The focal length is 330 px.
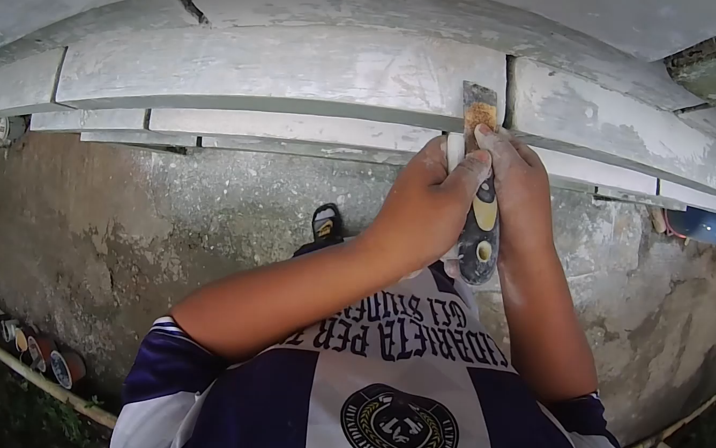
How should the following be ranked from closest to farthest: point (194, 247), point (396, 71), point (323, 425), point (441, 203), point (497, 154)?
point (323, 425) → point (441, 203) → point (497, 154) → point (396, 71) → point (194, 247)

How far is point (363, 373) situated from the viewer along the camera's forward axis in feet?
0.737

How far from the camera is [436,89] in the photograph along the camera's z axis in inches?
11.69

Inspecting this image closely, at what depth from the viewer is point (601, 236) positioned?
1405mm

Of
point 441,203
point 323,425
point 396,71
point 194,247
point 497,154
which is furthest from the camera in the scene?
point 194,247

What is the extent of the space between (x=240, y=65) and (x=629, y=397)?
3067mm

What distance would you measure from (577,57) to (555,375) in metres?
0.316

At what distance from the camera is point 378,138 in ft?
1.914

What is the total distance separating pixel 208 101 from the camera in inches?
13.88

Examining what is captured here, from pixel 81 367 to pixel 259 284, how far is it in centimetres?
234.1

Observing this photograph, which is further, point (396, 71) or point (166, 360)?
point (396, 71)

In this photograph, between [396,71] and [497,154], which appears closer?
[497,154]

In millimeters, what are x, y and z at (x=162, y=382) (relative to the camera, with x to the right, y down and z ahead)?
(-162, 136, 217)

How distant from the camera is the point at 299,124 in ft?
1.876

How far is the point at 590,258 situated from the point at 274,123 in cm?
166.4

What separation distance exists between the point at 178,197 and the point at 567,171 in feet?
5.027

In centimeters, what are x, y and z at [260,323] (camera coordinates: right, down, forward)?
(-7.9, 8.2, 25.3)

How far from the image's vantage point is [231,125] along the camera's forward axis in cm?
57.8

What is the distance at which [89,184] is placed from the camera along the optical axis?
1.465 metres

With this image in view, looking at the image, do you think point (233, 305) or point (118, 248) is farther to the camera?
point (118, 248)

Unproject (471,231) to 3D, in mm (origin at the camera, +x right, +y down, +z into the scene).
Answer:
(83, 6, 231)

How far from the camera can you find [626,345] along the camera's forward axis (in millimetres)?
1580

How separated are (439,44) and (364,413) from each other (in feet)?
1.075
